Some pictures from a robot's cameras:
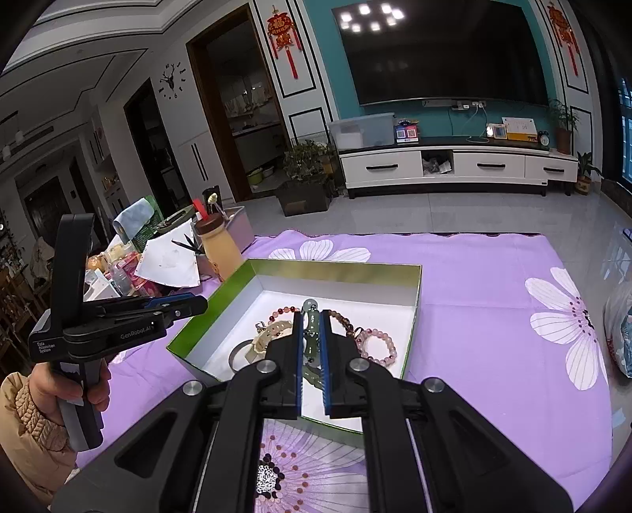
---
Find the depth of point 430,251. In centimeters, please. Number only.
40.6
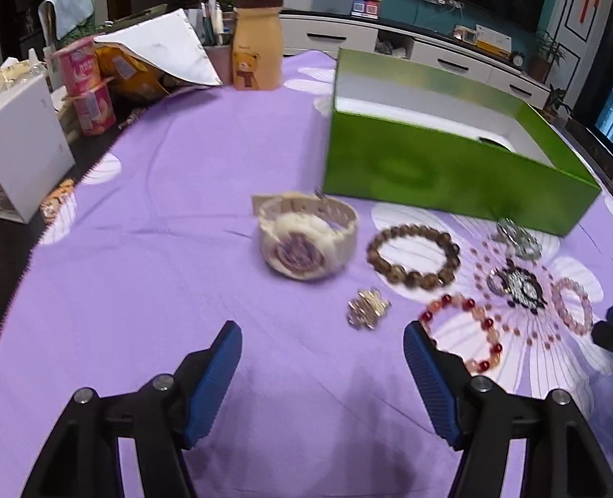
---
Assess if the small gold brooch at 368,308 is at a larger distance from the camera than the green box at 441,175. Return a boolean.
false
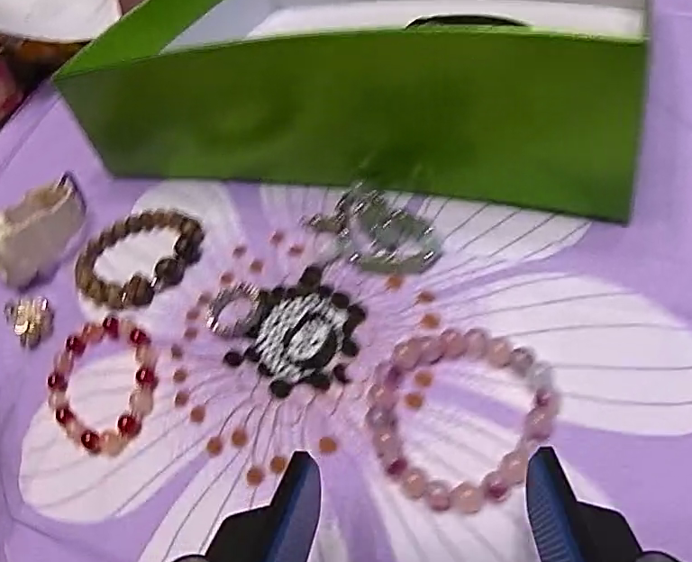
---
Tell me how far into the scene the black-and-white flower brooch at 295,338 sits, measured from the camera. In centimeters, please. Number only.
18.9
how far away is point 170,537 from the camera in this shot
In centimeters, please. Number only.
15.3
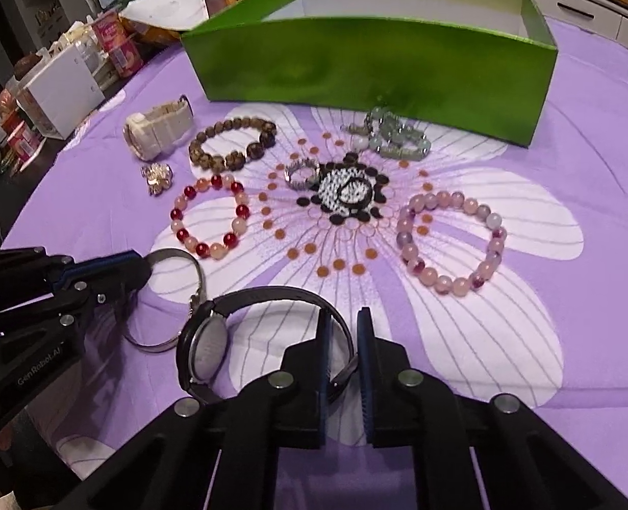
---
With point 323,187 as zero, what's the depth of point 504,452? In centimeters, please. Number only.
-12.8
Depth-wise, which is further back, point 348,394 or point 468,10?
point 468,10
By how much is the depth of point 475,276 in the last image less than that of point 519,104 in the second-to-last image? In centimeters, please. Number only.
3.6
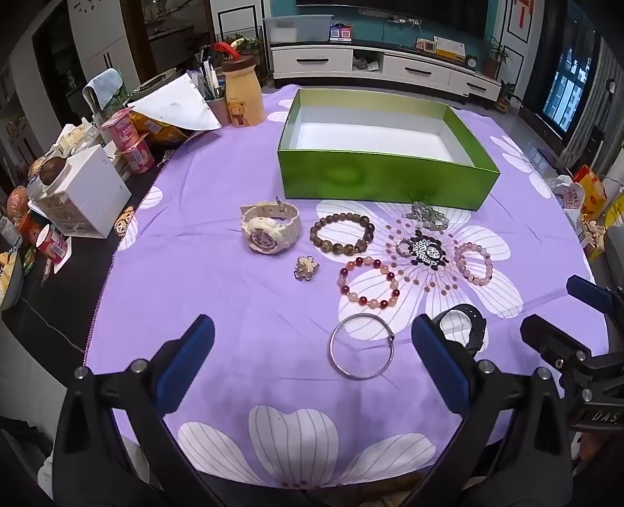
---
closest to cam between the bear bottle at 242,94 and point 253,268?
point 253,268
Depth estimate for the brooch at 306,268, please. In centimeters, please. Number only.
22.7
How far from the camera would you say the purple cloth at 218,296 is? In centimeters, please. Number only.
22.5
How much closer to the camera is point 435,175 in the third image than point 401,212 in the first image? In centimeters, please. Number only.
129.6
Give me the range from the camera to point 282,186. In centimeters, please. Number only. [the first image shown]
189.8
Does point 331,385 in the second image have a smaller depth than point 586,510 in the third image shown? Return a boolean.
false
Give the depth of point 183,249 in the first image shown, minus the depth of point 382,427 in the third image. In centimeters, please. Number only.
36.0
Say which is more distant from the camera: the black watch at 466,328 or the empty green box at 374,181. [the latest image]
empty green box
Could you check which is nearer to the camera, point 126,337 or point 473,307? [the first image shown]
point 126,337
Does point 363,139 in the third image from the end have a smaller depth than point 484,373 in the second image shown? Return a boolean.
false
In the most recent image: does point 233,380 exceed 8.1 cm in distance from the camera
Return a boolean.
true
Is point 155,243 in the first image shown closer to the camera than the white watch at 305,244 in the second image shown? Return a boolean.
false
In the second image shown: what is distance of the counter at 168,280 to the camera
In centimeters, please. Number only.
17.2
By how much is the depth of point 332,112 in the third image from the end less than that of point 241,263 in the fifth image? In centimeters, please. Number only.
4.7
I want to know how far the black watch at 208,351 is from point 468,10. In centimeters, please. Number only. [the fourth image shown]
38.2
